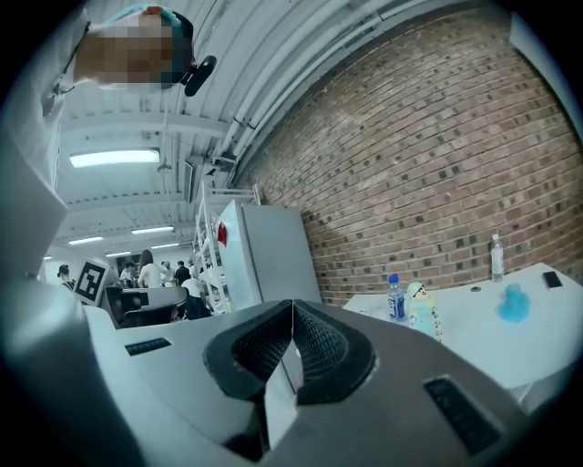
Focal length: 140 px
**What depth would a depth sensor at the camera report for point (311,277)?**
Roughly 102.4 cm from the viewpoint.

**How much distance separates the camera from point (408,147)?**
Point (408,147) sits about 54.8 cm away.

**Is point (414,161) or point (306,134) the nearer one?**
Point (414,161) is nearer the lens.

**So how far away from us is point (320,301) in this picture?**
Point (320,301) sits about 102.3 cm away.

**Determine the distance from point (321,163) to point (311,277).**
87.8 cm or so.

**Tell me the distance between point (306,134) and point (408,147).**
Approximately 80.6 cm.

